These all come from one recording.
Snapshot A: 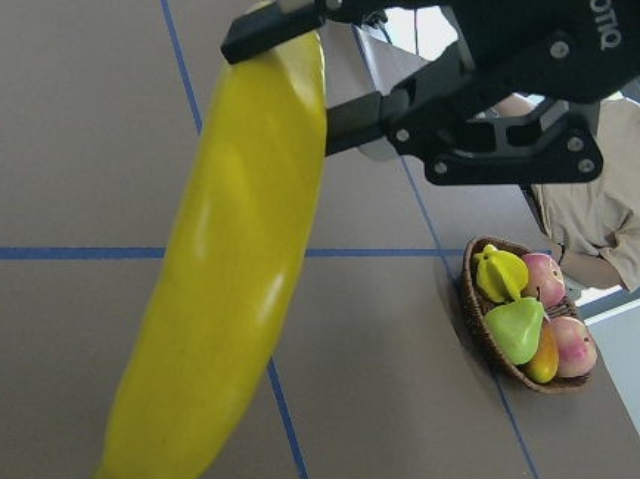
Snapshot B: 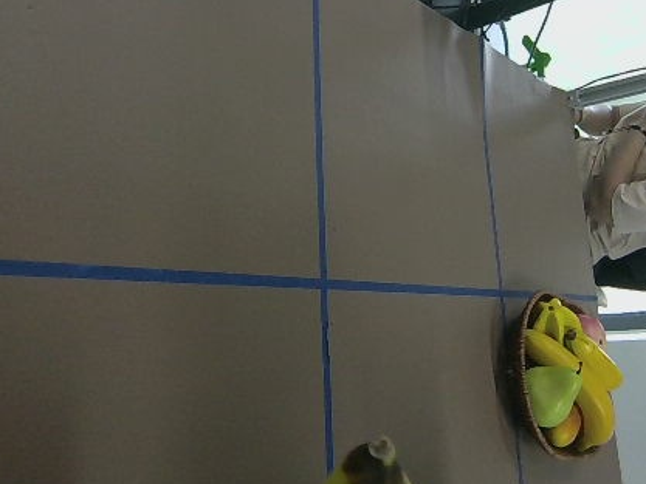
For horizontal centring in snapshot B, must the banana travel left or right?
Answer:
left
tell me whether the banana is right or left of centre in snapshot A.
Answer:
left
